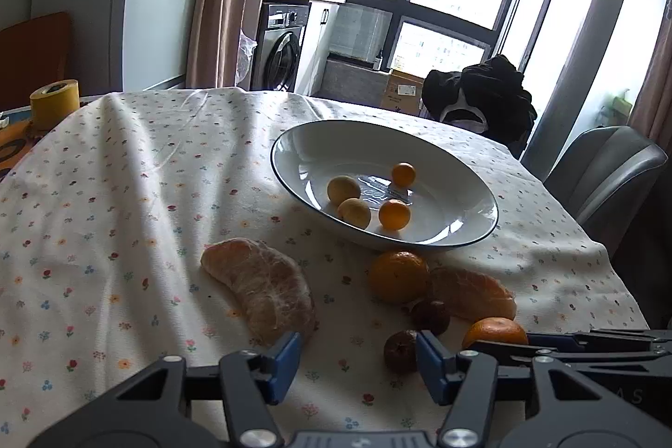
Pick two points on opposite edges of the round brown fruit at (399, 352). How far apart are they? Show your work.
Actual size ≈ 2.5 cm
Edges: (399, 331), (400, 374)
Size in the image = √((400 - 399)² + (374 - 331)²) = 43 px
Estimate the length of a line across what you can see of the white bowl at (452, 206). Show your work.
Actual size ≈ 19.9 cm
Edges: (271, 151), (495, 226)
Size in the image = √((495 - 271)² + (226 - 151)²) = 236 px
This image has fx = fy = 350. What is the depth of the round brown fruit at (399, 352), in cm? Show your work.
Distance from the camera = focal length · actual size / size in the image = 350 · 2.5 / 43 = 20.3 cm
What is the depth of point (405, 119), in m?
0.546
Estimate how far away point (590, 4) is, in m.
0.817
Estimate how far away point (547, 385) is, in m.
0.074
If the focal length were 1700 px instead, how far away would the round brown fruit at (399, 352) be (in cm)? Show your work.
Distance from the camera = focal length · actual size / size in the image = 1700 · 2.5 / 43 = 98.8 cm
